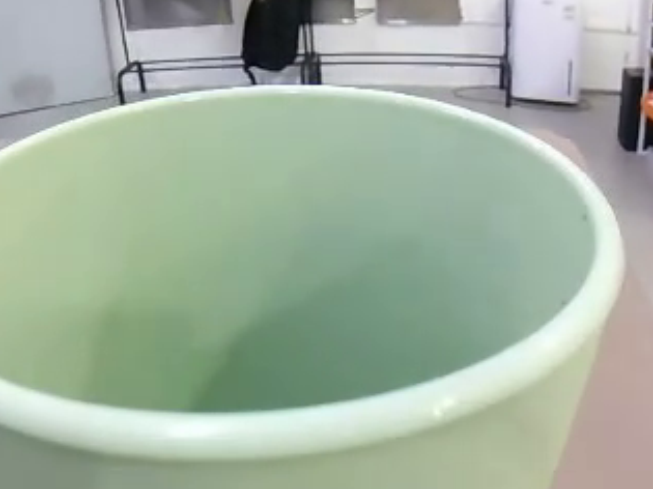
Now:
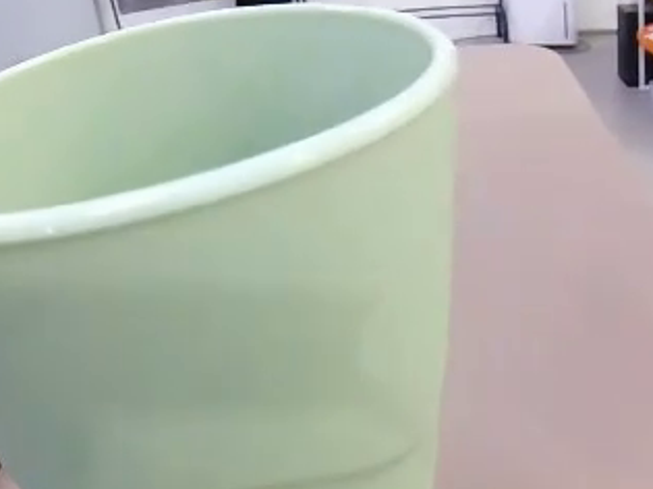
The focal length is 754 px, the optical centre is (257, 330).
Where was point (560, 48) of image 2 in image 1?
[562, 106]
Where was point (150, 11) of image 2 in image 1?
[156, 30]
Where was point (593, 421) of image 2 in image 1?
out of view
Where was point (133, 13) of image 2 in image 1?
[140, 31]
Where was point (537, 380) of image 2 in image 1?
out of view
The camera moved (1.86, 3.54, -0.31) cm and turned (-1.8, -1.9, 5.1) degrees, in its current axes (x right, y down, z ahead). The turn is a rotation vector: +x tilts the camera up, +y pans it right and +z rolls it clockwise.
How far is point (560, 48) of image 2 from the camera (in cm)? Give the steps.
In image 1: (562, 106)
Lens distortion: too large to triangulate
Depth ~ 338.0 cm
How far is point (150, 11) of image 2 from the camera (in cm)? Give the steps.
In image 1: (156, 30)
Lens distortion: too large to triangulate
Depth ~ 388.1 cm
